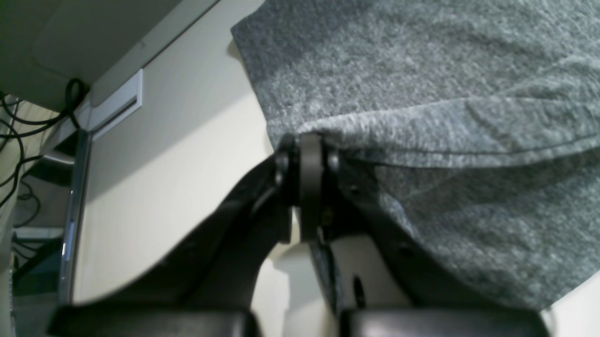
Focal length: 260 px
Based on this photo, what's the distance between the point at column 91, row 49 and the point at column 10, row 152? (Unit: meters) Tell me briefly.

About 0.405 m apart.

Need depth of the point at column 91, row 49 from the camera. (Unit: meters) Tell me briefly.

0.385 m or so.

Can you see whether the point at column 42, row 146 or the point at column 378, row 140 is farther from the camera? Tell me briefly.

I'd go with the point at column 42, row 146.

